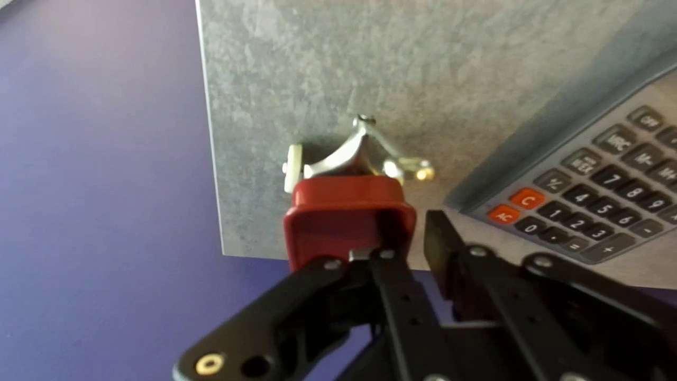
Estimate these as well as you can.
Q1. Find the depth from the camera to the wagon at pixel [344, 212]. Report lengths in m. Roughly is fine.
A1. 0.13 meters

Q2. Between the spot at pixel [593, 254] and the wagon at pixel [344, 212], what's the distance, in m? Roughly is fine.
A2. 0.16 meters

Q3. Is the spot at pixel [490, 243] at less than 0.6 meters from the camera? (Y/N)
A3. Y

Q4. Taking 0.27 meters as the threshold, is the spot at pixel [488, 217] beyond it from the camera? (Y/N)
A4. N

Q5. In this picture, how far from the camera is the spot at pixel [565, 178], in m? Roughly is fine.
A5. 0.17 meters

